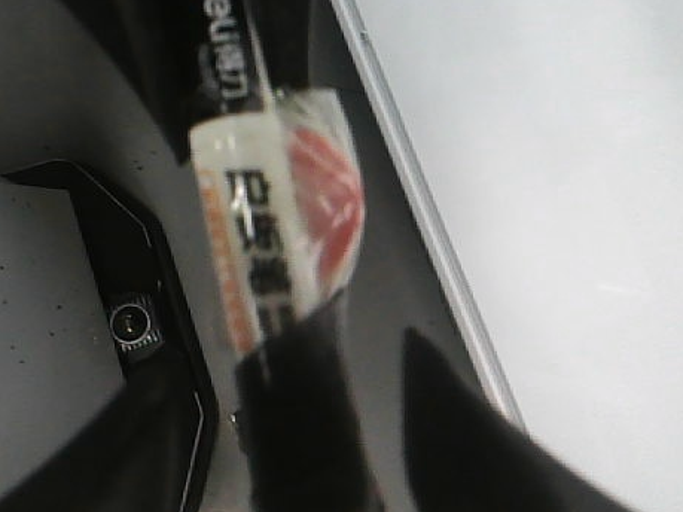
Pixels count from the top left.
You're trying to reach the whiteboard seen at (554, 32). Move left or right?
Right
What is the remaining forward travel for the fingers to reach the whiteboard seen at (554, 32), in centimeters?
27.1cm
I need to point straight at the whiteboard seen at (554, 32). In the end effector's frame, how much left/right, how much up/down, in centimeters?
Right by 12.9cm, then up by 2.8cm
